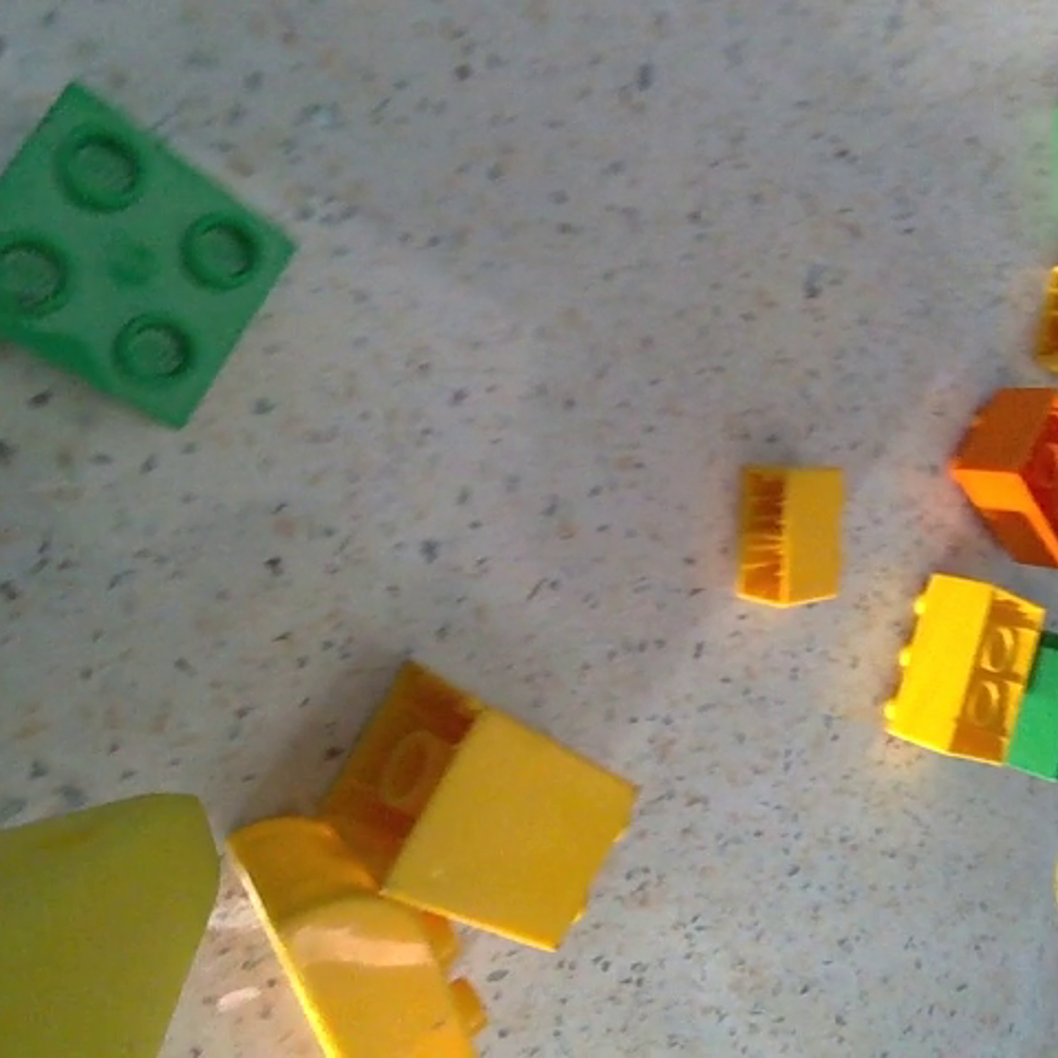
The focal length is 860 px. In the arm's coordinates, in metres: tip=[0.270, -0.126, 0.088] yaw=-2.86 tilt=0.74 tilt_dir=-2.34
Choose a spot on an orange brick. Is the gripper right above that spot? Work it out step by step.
Orange brick: pixel (1030, 472)
Spot straight below the gripper: (365, 673)
Error right in the picture ≈ 0.182 m
Error up in the picture ≈ 0.031 m
Picture right, in the arm's axes = (cos(yaw), sin(yaw)) = (cos(-2.86), sin(-2.86)) = (-0.961, -0.278)
Picture up, in the arm's axes = (-sin(yaw), cos(yaw)) = (0.278, -0.961)
Move = error right * picture right + error up * picture up = 0.182 * (-0.961, -0.278) + 0.031 * (0.278, -0.961) = (-0.166, -0.080) m
Target = tip + move = (0.270, -0.126) + (-0.166, -0.080) = (0.104, -0.206) m
Length of the move = sqrt((-0.166)^2 + (-0.080)^2) = 0.184 m
Lined up (within 0.02 m)? 0.184 >= 0.02, so no
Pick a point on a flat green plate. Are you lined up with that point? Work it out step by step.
Flat green plate: pixel (109, 250)
Spot straight below the gripper: (365, 673)
Error right in the picture ≈ -0.039 m
Error up in the picture ≈ 0.067 m
Picture right, in the arm's axes = (cos(yaw), sin(yaw)) = (cos(-2.86), sin(-2.86)) = (-0.961, -0.278)
Picture up, in the arm's axes = (-sin(yaw), cos(yaw)) = (0.278, -0.961)
Move = error right * picture right + error up * picture up = -0.039 * (-0.961, -0.278) + 0.067 * (0.278, -0.961) = (0.056, -0.054) m
Target = tip + move = (0.270, -0.126) + (0.056, -0.054) = (0.326, -0.180) m
Length of the move = sqrt(0.056^2 + (-0.054)^2) = 0.078 m
Lined up (within 0.02 m)? 0.078 >= 0.02, so no
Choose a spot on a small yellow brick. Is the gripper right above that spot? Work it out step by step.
Small yellow brick: pixel (790, 534)
Spot straight below the gripper: (365, 673)
Error right in the picture ≈ 0.092 m
Error up in the picture ≈ 0.020 m
Picture right, in the arm's axes = (cos(yaw), sin(yaw)) = (cos(-2.86), sin(-2.86)) = (-0.961, -0.278)
Picture up, in the arm's axes = (-sin(yaw), cos(yaw)) = (0.278, -0.961)
Move = error right * picture right + error up * picture up = 0.092 * (-0.961, -0.278) + 0.020 * (0.278, -0.961) = (-0.083, -0.045) m
Target = tip + move = (0.270, -0.126) + (-0.083, -0.045) = (0.187, -0.171) m
Length of the move = sqrt((-0.083)^2 + (-0.045)^2) = 0.094 m
Lined up (within 0.02 m)? 0.094 >= 0.02, so no
